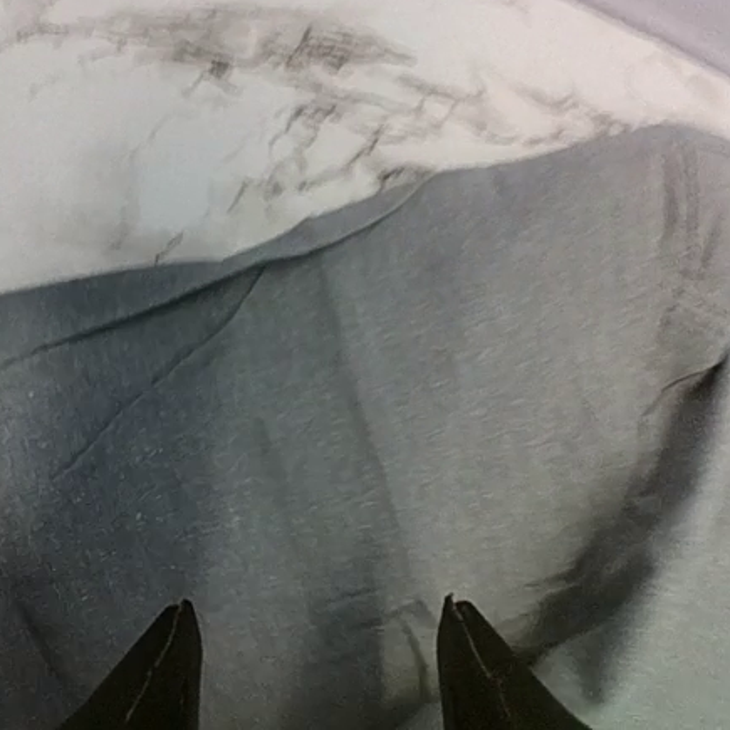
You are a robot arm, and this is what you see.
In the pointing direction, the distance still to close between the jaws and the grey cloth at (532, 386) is 7.4 centimetres.
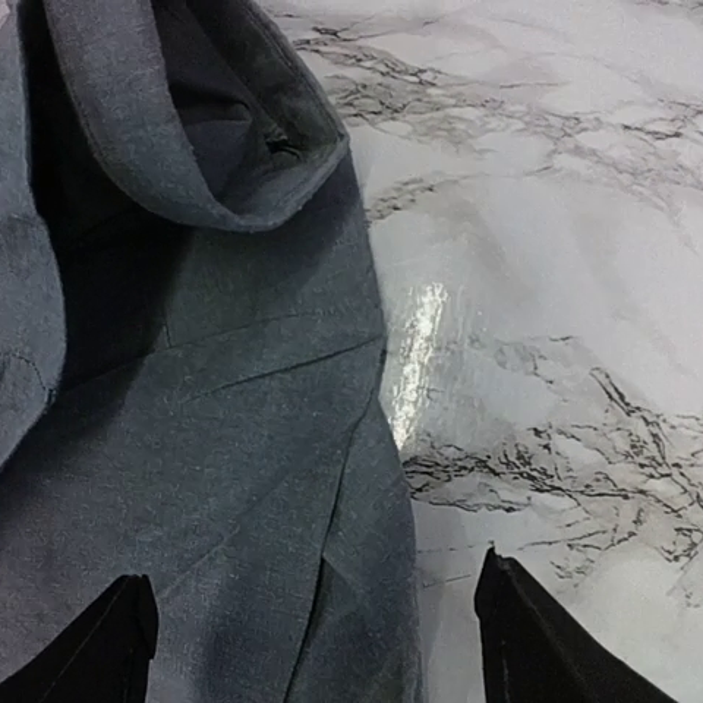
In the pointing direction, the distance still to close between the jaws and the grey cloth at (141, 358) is 8.6 centimetres.
